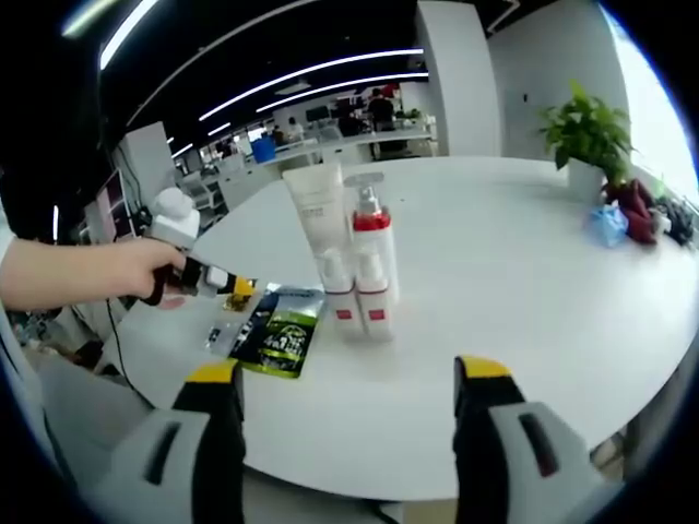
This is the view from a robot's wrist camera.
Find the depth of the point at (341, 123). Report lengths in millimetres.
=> Its depth is about 3948 millimetres.
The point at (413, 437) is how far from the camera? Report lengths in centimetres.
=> About 14.9 centimetres from the camera.
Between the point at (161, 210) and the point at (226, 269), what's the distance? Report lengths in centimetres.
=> roughly 28.2 centimetres
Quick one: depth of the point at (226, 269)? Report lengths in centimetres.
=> Roughly 46.9 centimetres from the viewpoint.
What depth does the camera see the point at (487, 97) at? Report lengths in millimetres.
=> Around 1696 millimetres.
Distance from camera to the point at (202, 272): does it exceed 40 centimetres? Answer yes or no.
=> No.
